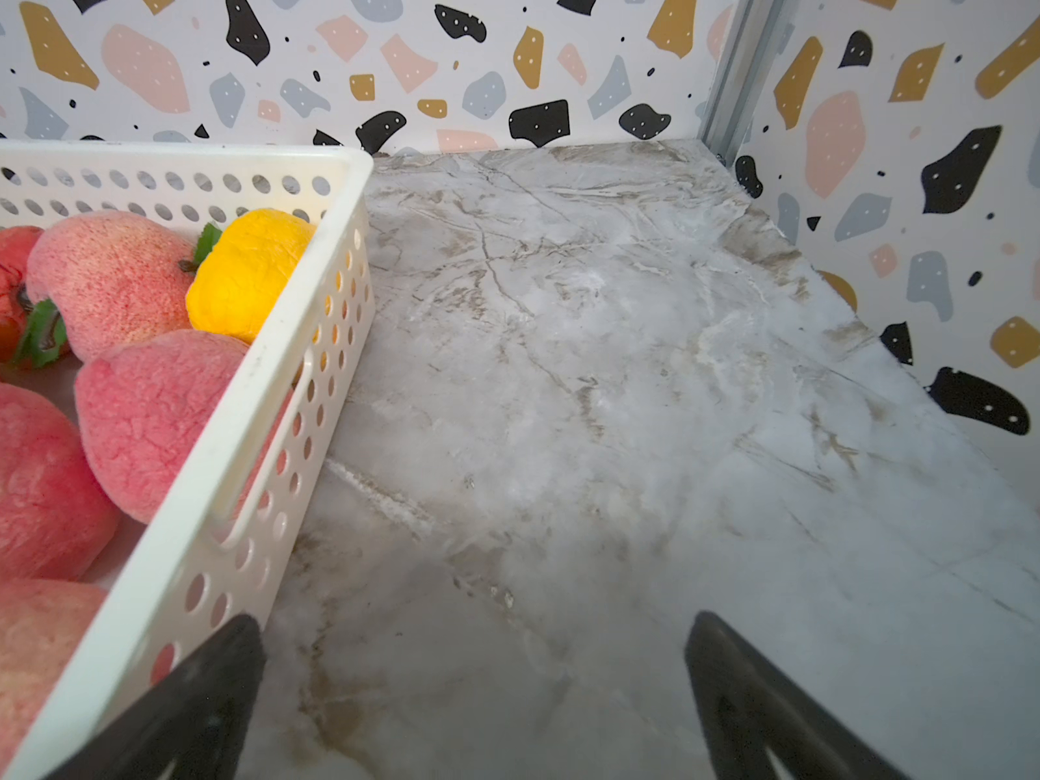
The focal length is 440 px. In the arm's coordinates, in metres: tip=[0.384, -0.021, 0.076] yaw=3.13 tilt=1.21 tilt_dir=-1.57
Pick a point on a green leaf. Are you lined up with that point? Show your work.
Green leaf: at (44, 337)
Going straight down, the gripper lands at: (481, 696)
Gap right in the image ≈ -0.190 m
Gap up in the image ≈ 0.116 m
Image right, in the arm's axes = (cos(yaw), sin(yaw)) = (cos(3.13), sin(3.13)) = (-1.000, 0.012)
Image up, in the arm's axes = (-sin(yaw), cos(yaw)) = (-0.012, -1.000)
Move = gap right · image right + gap up · image up = -0.190 · (-1.000, 0.012) + 0.116 · (-0.012, -1.000) = (0.189, -0.118) m
New position = tip + move = (0.384, -0.021) + (0.189, -0.118) = (0.573, -0.139) m
Length of the move = √(0.189² + (-0.118)²) = 0.223 m
Lined up (within 0.02 m)? 0.223 ≥ 0.02, so no
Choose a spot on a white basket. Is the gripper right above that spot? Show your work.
White basket: at (205, 570)
Going straight down, the gripper lands at: (481, 696)
Gap right in the image ≈ -0.063 m
Gap up in the image ≈ 0.012 m
Image right, in the arm's axes = (cos(yaw), sin(yaw)) = (cos(3.13), sin(3.13)) = (-1.000, 0.012)
Image up, in the arm's axes = (-sin(yaw), cos(yaw)) = (-0.012, -1.000)
Move = gap right · image right + gap up · image up = -0.063 · (-1.000, 0.012) + 0.012 · (-0.012, -1.000) = (0.063, -0.013) m
New position = tip + move = (0.384, -0.021) + (0.063, -0.013) = (0.447, -0.034) m
Length of the move = √(0.063² + (-0.013)²) = 0.064 m
Lined up (within 0.02 m)? 0.064 ≥ 0.02, so no
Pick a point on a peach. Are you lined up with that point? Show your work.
Peach: at (104, 258)
Going straight down, the gripper lands at: (481, 696)
Gap right in the image ≈ -0.155 m
Gap up in the image ≈ 0.131 m
Image right, in the arm's axes = (cos(yaw), sin(yaw)) = (cos(3.13), sin(3.13)) = (-1.000, 0.012)
Image up, in the arm's axes = (-sin(yaw), cos(yaw)) = (-0.012, -1.000)
Move = gap right · image right + gap up · image up = -0.155 · (-1.000, 0.012) + 0.131 · (-0.012, -1.000) = (0.153, -0.133) m
New position = tip + move = (0.384, -0.021) + (0.153, -0.133) = (0.537, -0.154) m
Length of the move = √(0.153² + (-0.133)²) = 0.203 m
Lined up (within 0.02 m)? 0.203 ≥ 0.02, so no
